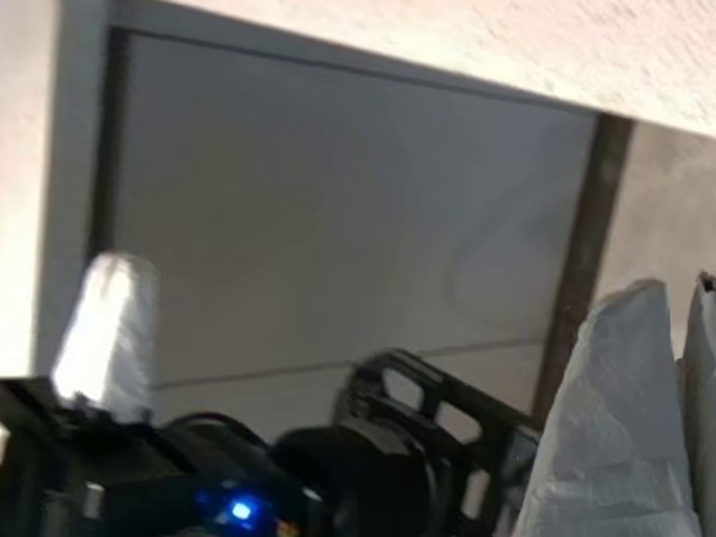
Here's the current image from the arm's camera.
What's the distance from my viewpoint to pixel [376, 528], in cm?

51.4cm.

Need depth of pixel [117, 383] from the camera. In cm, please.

46.3cm.

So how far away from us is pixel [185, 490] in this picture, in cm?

46.1cm.

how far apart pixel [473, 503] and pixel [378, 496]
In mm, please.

52mm.

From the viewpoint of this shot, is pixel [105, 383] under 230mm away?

No.

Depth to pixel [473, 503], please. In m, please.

0.528m.

